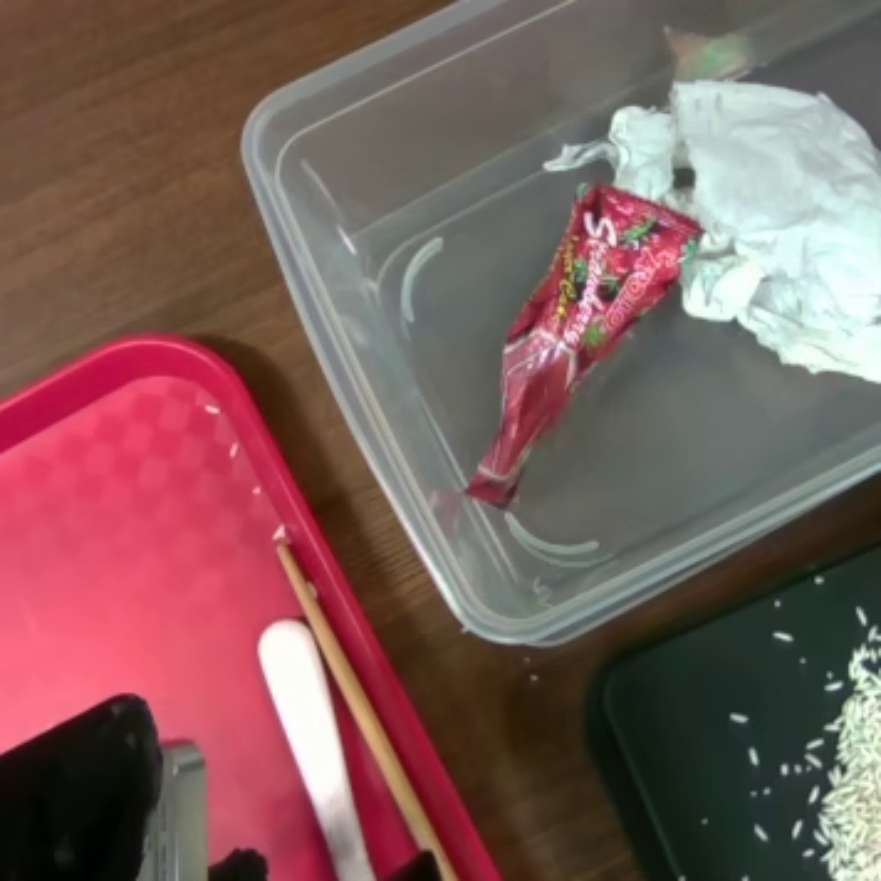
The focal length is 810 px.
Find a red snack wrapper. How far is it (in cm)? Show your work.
Pixel: (629, 238)
Edges: (491, 502), (647, 201)
Size in pixels = √((647 - 491)² + (502 - 201)²) = 339 px
Physical size ≈ 13.3 cm
Distance = focal length × physical size / size in pixels = 810 × 13.3 / 339 = 31.8 cm
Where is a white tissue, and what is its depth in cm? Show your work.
Pixel: (827, 263)
Edges: (698, 318), (866, 136)
Size in pixels = √((866 - 698)² + (318 - 136)²) = 248 px
Physical size ≈ 8.6 cm
Distance = focal length × physical size / size in pixels = 810 × 8.6 / 248 = 28.1 cm
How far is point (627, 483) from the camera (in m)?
0.323
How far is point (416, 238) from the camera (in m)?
0.340
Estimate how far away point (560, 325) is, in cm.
31.5
